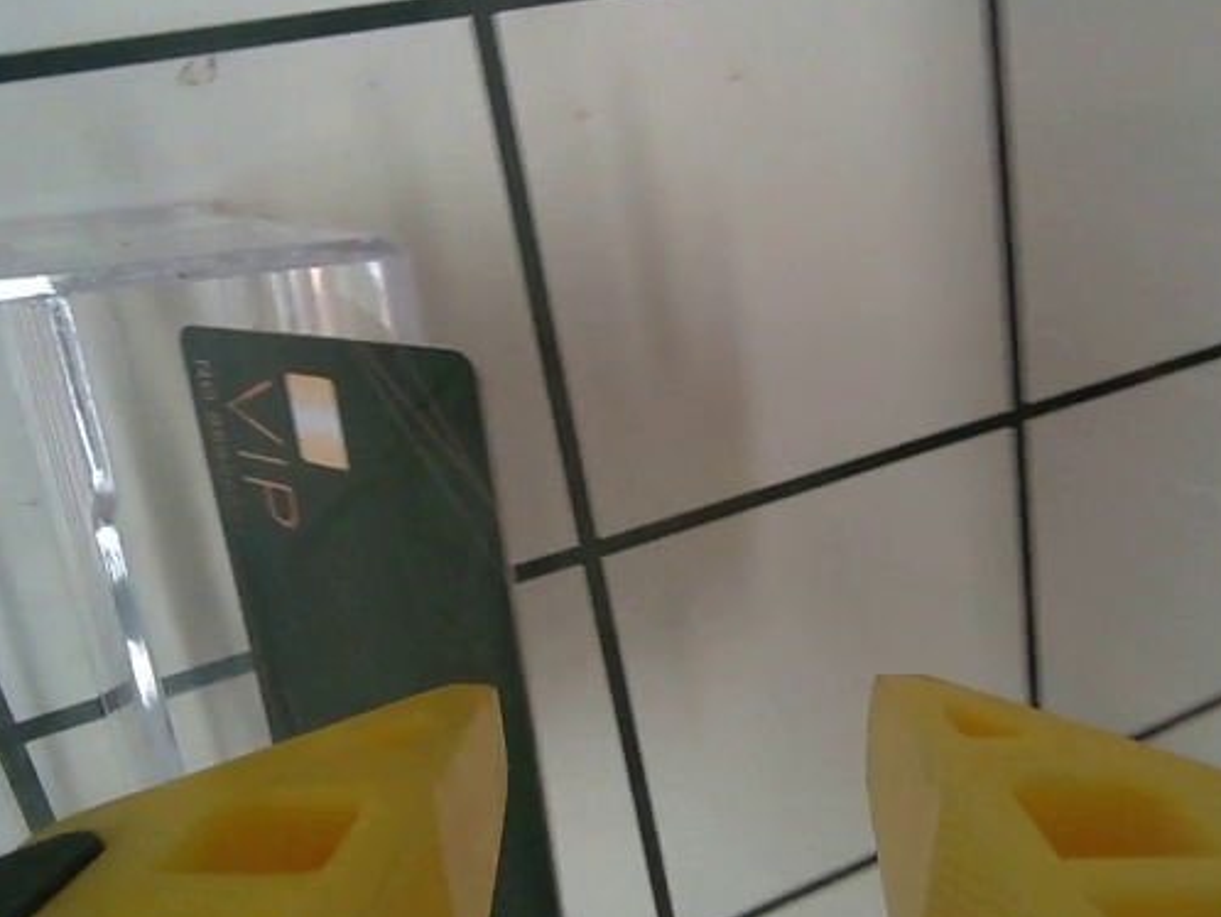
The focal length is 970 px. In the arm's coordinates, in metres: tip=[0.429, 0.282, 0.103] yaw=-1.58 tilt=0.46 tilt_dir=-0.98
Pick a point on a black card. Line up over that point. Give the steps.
Black card: pixel (373, 557)
Spot straight below the gripper: (489, 470)
Offset right in the picture ≈ -0.025 m
Offset up in the picture ≈ 0.007 m (measured in the arm's xy plane; from this camera angle, the point appears below the landing spot)
Picture right, in the arm's axes = (cos(yaw), sin(yaw)) = (cos(-1.58), sin(-1.58)) = (-0.009, -1.000)
Picture up, in the arm's axes = (-sin(yaw), cos(yaw)) = (1.000, -0.009)
Move = offset right × picture right + offset up × picture up = -0.025 × (-0.009, -1.000) + 0.007 × (1.000, -0.009) = (0.007, 0.025) m
Goal = tip + move = (0.429, 0.282) + (0.007, 0.025) = (0.436, 0.307) m
Length of the move = √(0.007² + 0.025²) = 0.026 m
Lined up before the move (within 0.02 m)? 0.026 ≥ 0.02, so no
